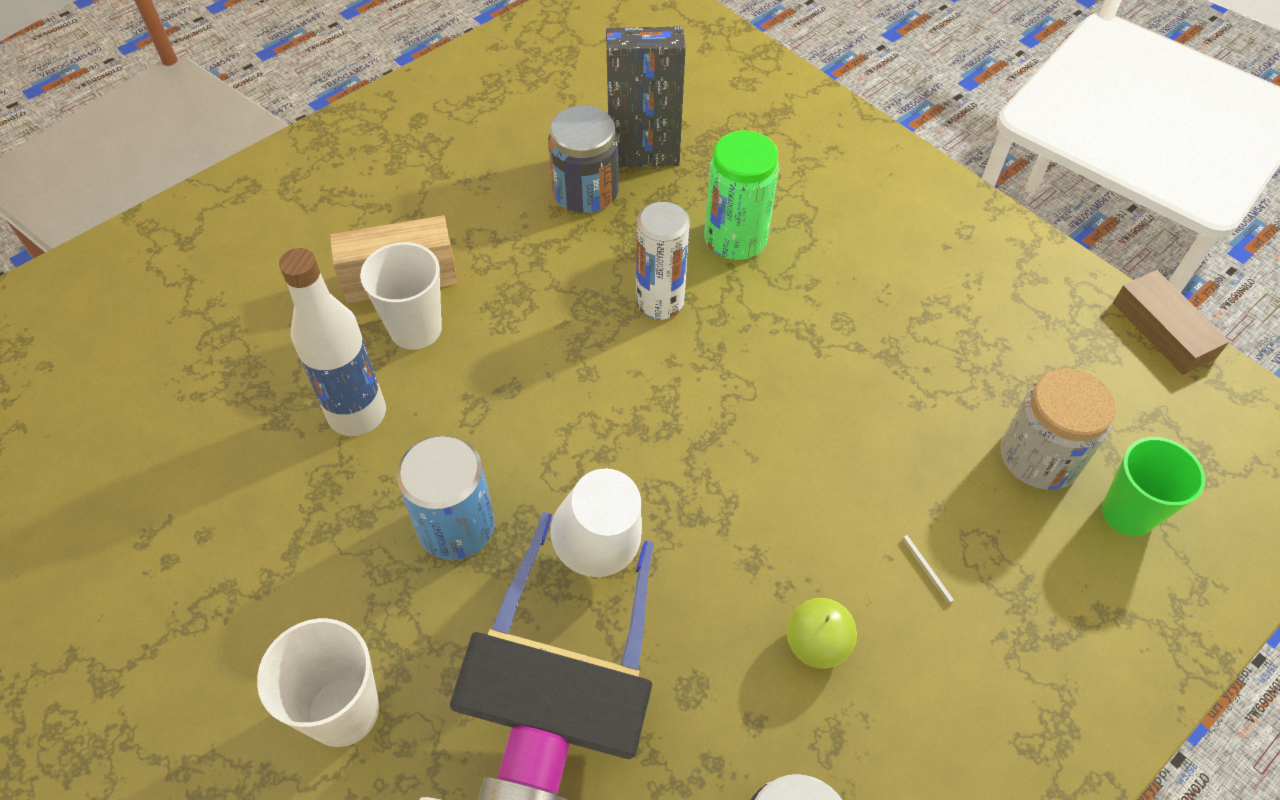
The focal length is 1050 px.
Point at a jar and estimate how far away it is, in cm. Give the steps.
Position in the image: (583, 159)
Opposite edges: (582, 106), (584, 212)
Size in the image = sqrt((584 - 582)^2 + (212 - 106)^2) = 106 px
Real size: about 11.8 cm
Depth = focal length * real size / size in the image = 1050 * 11.8 / 106 = 116.9 cm
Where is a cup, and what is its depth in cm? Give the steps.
Position in the image: (1156, 477)
Opposite edges: (1103, 514), (1190, 452)
Size in the image = sqrt((1190 - 1103)^2 + (514 - 452)^2) = 107 px
Real size: about 9.5 cm
Depth = focal length * real size / size in the image = 1050 * 9.5 / 107 = 93.2 cm
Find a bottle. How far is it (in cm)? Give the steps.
Position in the image: (331, 349)
Opposite edges: (298, 354), (358, 328)
Size in the image = sqrt((358 - 298)^2 + (354 - 328)^2) = 65 px
Real size: about 5.8 cm
Depth = focal length * real size / size in the image = 1050 * 5.8 / 65 = 93.7 cm
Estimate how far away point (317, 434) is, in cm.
106.3
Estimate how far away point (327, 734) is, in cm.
83.7
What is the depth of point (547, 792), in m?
0.794
